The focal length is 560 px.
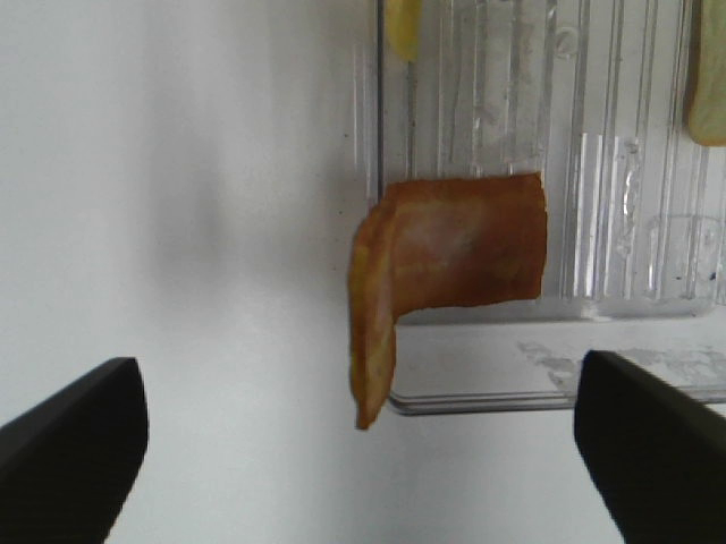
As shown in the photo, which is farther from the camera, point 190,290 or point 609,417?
point 190,290

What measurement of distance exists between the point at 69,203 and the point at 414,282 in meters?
0.113

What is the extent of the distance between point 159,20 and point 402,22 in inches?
2.99

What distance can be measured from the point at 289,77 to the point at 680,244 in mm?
144

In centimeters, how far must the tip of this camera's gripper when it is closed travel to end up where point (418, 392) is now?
3.8

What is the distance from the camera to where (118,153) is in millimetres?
177

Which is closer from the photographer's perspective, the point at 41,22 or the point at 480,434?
the point at 41,22

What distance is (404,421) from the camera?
0.656ft

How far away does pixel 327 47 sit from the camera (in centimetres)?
17.6

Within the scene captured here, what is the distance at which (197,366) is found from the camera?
0.625ft

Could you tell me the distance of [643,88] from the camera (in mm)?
185

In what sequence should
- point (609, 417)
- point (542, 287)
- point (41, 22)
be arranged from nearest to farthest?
1. point (609, 417)
2. point (41, 22)
3. point (542, 287)

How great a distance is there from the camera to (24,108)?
0.172 metres

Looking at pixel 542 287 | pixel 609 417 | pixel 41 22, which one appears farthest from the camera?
pixel 542 287

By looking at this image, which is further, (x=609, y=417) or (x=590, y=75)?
(x=590, y=75)

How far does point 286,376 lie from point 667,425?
0.128 metres

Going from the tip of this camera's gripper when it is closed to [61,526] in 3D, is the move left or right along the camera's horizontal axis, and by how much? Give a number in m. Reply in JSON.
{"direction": "left", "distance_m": 0.047}

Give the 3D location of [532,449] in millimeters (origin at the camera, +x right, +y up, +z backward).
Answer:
(63, -74, -205)

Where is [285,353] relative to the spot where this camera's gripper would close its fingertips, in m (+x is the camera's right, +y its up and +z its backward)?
(-0.026, -0.005, -0.071)

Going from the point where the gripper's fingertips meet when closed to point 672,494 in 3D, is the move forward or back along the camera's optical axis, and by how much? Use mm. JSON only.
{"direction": "back", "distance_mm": 31}

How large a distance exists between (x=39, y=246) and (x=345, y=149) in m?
0.102

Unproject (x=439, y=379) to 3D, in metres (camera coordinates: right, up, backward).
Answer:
(0.023, -0.038, -0.161)

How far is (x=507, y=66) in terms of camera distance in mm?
181

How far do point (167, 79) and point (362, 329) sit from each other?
0.368 feet

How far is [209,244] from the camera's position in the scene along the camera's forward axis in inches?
7.23

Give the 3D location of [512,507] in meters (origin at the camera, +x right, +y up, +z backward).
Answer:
(0.056, -0.096, -0.209)

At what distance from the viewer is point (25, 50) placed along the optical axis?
16.9 cm
